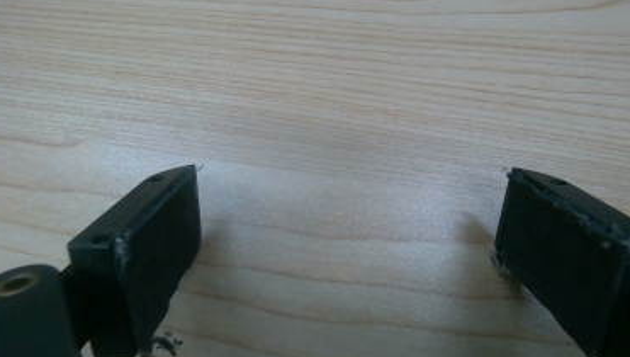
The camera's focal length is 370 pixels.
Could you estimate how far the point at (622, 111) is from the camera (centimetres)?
I'd estimate 12 cm.
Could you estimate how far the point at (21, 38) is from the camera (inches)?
About 5 in from the camera.
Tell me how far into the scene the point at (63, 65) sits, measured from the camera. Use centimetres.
The depth is 13 cm.
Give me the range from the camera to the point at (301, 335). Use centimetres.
It's 9 cm away.
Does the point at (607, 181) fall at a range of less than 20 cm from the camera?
Yes
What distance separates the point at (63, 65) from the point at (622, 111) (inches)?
approx 8 in
